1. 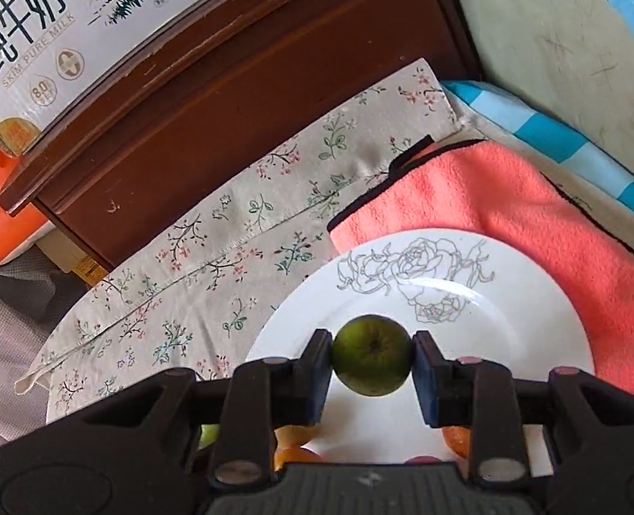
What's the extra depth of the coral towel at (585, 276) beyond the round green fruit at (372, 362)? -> Just about 6.1 cm.
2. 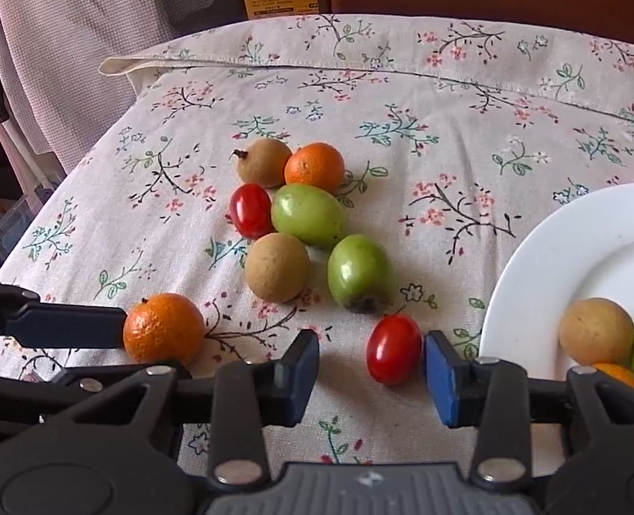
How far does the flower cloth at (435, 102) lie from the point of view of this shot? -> Approximately 27.6 cm.
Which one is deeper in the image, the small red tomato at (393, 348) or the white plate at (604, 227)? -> It would be the white plate.
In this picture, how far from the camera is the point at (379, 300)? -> Around 17.0 cm.
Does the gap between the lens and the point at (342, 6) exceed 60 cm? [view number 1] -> no
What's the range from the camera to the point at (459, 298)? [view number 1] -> The camera is 23.3 cm from the point at (459, 298).
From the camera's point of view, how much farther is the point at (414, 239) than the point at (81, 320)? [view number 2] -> Around 3.9 cm, I think.
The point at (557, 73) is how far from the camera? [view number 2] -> Around 26.8 cm.
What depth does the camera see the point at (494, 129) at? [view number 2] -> It's 25.0 cm away.
